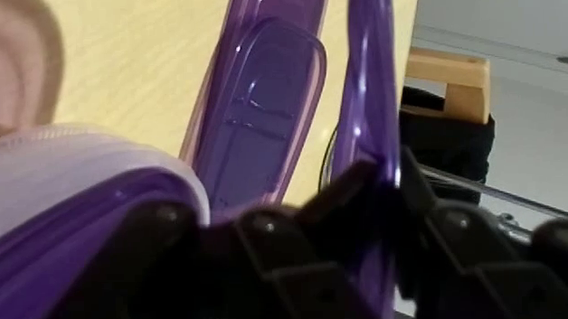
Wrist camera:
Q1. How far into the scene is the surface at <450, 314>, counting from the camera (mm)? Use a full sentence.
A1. The distance between the lens and the surface at <450, 314> is 119mm.

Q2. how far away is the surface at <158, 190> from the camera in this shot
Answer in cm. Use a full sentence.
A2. The surface at <158, 190> lies at roughly 25.2cm from the camera.

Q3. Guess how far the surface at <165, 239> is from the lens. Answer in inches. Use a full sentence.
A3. Seen from the camera, the surface at <165, 239> lies at a depth of 4.5in.

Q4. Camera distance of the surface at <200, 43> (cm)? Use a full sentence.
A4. The surface at <200, 43> sits 43.8cm from the camera.

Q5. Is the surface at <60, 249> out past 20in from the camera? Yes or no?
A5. No

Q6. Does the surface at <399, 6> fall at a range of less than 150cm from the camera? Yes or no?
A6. Yes

